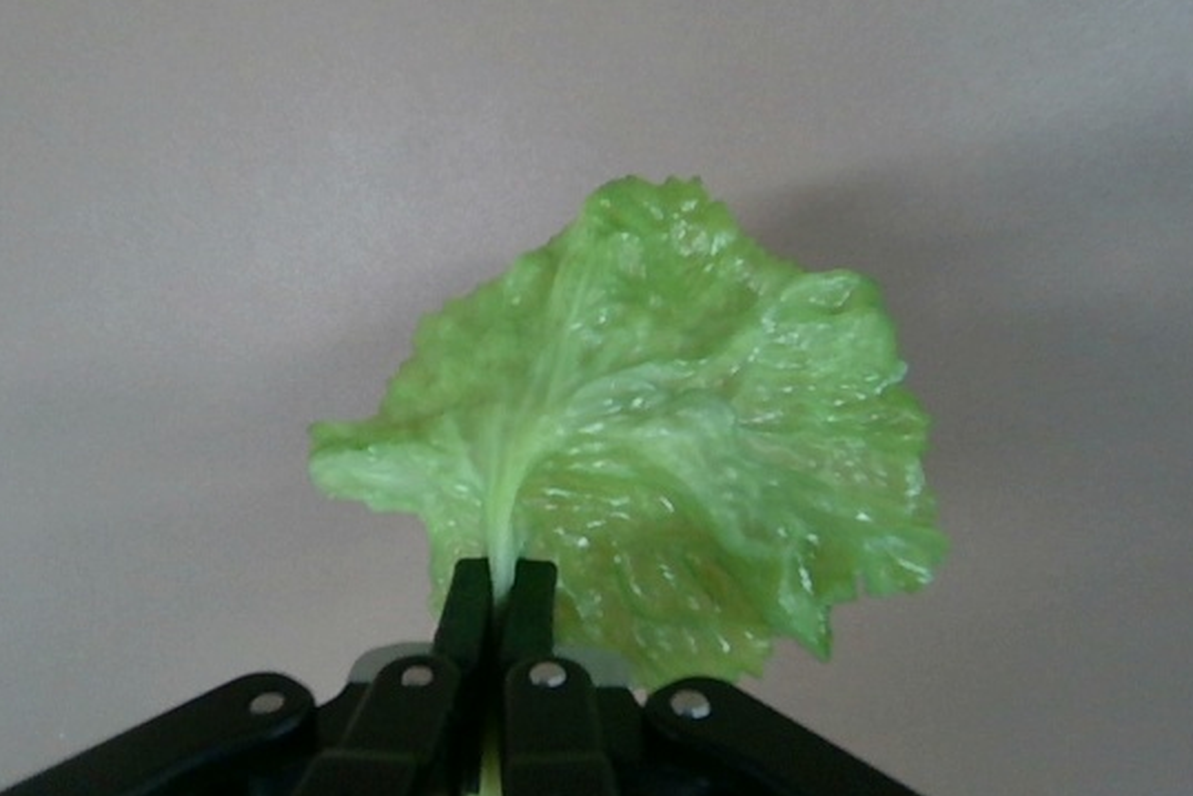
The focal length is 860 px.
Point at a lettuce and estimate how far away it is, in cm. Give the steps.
Location: (648, 431)
Edges: (509, 269), (780, 637)
Span in pixels = √((780 − 509)² + (637 − 269)²) = 457 px
Physical span ≈ 9.0 cm
Distance = focal length × physical span / span in pixels = 860 × 9.0 / 457 = 16.9 cm
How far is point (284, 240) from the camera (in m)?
0.358
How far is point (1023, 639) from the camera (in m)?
0.335
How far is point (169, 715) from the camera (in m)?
0.108
